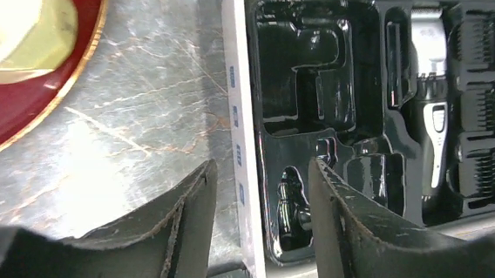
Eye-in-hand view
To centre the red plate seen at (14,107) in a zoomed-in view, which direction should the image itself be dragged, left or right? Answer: right
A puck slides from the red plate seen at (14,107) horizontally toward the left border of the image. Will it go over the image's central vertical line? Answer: no
